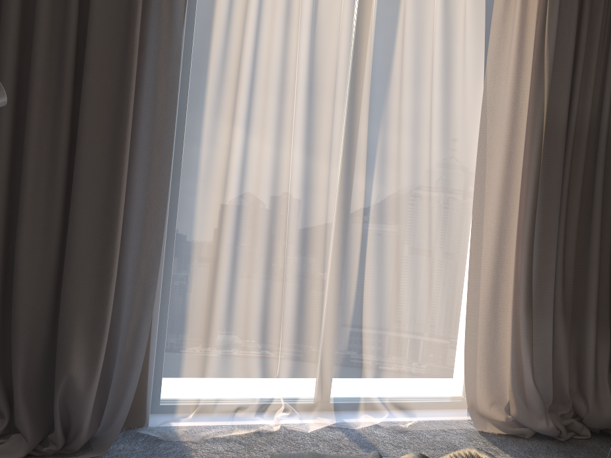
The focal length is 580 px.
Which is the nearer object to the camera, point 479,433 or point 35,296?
point 35,296

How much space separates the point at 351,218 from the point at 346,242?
0.12 metres

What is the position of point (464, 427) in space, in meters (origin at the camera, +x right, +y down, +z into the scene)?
(0.82, 1.02, 2.93)

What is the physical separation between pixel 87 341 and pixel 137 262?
1.15 feet

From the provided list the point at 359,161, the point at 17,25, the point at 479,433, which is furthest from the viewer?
the point at 479,433

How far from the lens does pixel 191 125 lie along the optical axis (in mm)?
2573

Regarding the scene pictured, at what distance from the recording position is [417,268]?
112 inches

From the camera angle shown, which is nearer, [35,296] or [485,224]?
[35,296]

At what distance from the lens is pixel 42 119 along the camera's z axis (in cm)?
237

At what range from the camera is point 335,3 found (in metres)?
2.60

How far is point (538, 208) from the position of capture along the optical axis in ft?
9.53

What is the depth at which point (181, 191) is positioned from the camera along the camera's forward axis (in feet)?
8.51

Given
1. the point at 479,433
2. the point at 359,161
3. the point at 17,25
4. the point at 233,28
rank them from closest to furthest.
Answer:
1. the point at 17,25
2. the point at 233,28
3. the point at 359,161
4. the point at 479,433

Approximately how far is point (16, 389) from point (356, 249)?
147 centimetres

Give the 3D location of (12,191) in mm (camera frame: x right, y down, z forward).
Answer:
(-1138, -147, 2415)

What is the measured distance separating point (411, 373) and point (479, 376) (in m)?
0.36

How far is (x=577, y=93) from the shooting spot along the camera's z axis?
2.87 metres

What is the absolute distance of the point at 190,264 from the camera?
8.58 ft

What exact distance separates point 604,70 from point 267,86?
71.5 inches

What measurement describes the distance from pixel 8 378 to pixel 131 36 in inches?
56.5

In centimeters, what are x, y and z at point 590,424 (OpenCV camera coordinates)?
(146, 101, 287)

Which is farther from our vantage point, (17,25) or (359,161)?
(359,161)

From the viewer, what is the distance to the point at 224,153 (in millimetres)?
2573
